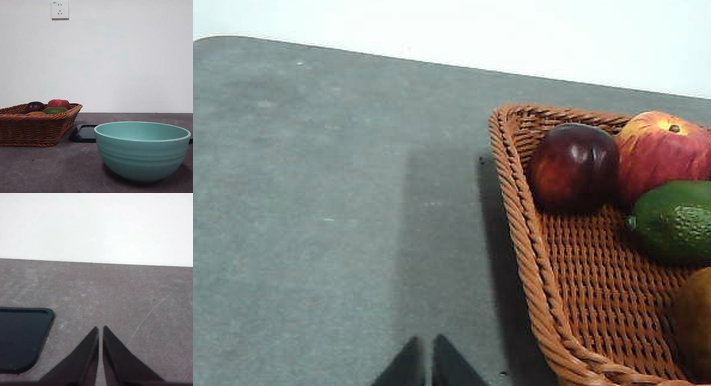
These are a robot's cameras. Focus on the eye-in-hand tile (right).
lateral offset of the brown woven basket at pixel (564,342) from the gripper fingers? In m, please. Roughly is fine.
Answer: 0.05 to the right
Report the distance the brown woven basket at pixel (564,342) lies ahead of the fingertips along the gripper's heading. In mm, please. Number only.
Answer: 76
